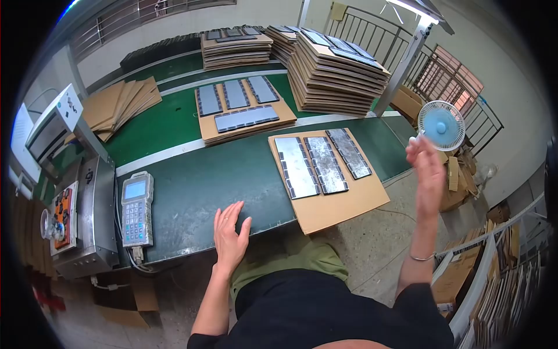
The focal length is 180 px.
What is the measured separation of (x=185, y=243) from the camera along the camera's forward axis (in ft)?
1.19

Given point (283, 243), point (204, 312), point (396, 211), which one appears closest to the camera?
point (204, 312)

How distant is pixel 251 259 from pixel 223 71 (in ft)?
2.77

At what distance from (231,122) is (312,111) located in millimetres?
328

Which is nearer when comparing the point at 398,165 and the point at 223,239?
the point at 223,239

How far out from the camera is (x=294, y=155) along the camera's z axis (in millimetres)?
517

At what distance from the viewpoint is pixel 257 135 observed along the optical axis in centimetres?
53.8

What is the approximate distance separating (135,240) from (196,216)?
18.1 centimetres

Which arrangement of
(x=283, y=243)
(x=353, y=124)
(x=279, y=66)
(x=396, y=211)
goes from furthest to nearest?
1. (x=396, y=211)
2. (x=279, y=66)
3. (x=353, y=124)
4. (x=283, y=243)

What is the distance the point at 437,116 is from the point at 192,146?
2.905ft

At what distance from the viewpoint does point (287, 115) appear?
1.868 ft

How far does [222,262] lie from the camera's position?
33.1 cm

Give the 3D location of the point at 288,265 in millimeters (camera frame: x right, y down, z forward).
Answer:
(16, 250, 497)

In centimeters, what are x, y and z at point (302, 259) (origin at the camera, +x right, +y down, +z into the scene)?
(5.9, 23.4, 50.6)

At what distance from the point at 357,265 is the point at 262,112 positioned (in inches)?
44.73

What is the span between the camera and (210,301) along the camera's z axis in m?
0.30

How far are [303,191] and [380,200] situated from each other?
248 mm

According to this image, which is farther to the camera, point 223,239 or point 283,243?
point 283,243

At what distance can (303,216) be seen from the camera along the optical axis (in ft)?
1.44

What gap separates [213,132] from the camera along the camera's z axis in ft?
1.61

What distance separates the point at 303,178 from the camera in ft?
1.58

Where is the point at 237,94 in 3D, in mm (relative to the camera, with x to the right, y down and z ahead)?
(-165, -317, 586)

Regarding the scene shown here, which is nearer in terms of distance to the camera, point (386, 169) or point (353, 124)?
point (386, 169)
